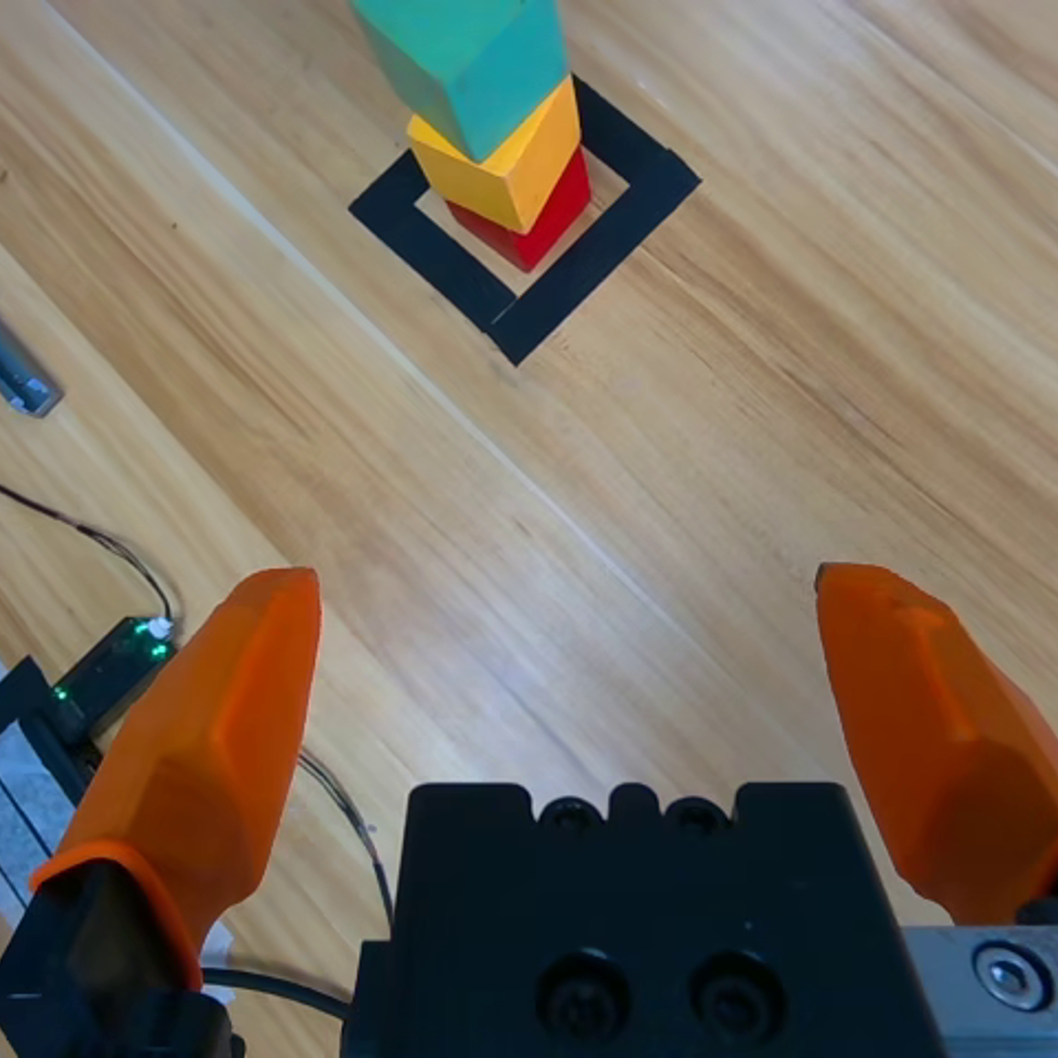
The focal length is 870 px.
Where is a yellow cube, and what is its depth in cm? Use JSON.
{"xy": [508, 188], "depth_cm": 27.2}
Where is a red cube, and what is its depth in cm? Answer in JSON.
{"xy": [567, 199], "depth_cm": 32.3}
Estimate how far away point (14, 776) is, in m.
0.33
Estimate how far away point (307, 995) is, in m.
0.32
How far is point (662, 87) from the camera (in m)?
0.34
